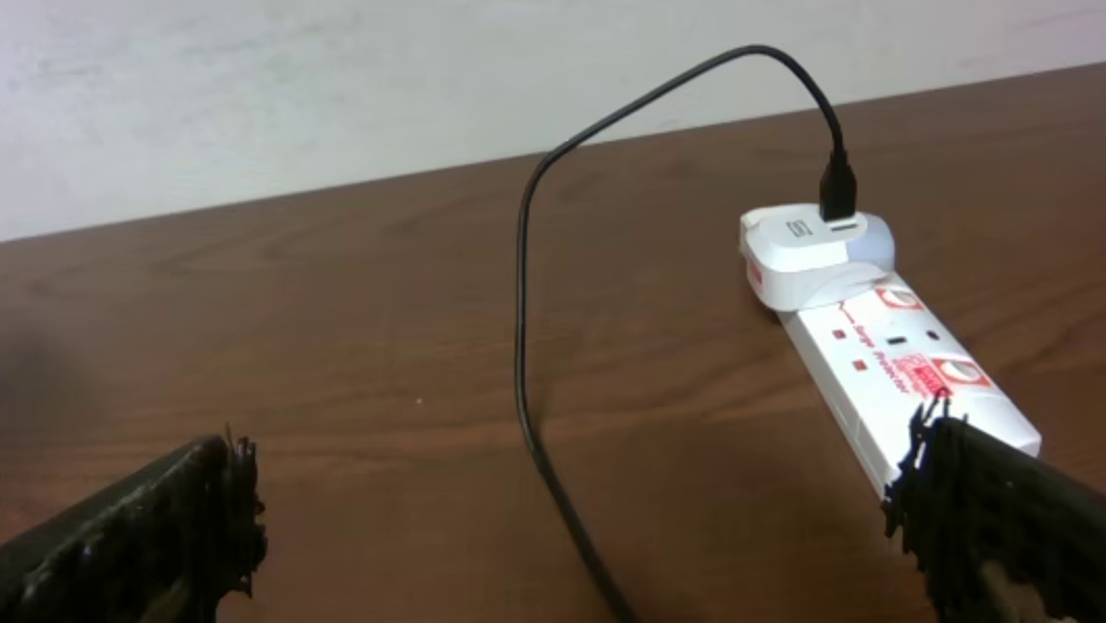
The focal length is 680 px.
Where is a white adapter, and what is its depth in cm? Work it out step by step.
Position in the image: (814, 260)
Opposite edges: (745, 263), (893, 246)
Size in pixels = √((893 − 745)² + (263 − 246)²) = 149 px
Real size ≈ 7.6 cm
Depth = focal length × real size ÷ size in pixels = 680 × 7.6 ÷ 149 = 34.7 cm
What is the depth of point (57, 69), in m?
0.564
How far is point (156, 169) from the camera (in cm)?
61.3
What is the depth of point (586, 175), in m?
0.570
